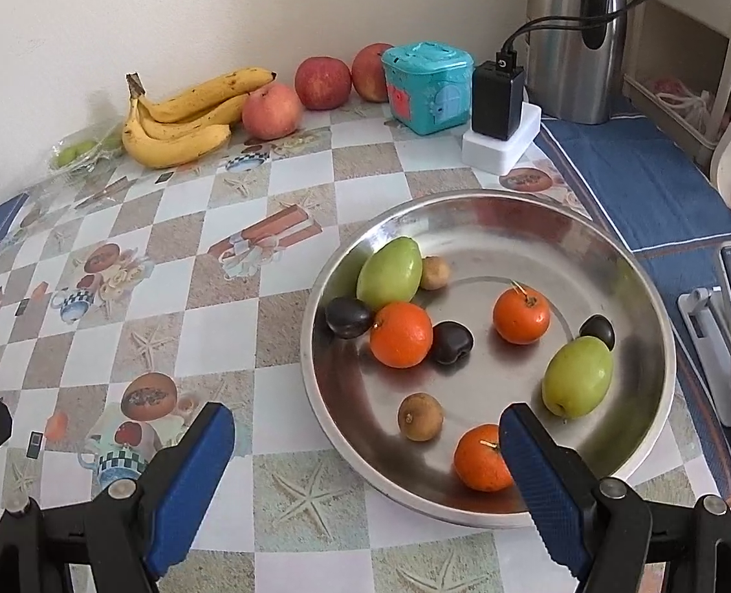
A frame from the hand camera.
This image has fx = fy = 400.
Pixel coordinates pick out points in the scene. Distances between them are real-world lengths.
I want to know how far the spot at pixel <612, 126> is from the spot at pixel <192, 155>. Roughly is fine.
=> 52 centimetres.
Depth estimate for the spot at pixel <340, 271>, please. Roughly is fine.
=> 27 centimetres.
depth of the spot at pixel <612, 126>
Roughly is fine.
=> 39 centimetres.
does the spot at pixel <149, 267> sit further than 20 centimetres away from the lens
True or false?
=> True.
